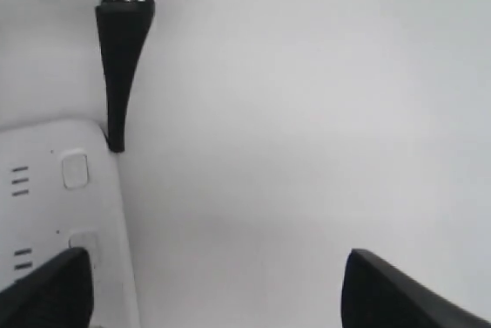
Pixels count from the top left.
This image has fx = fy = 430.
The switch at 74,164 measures 1.1 cm across.
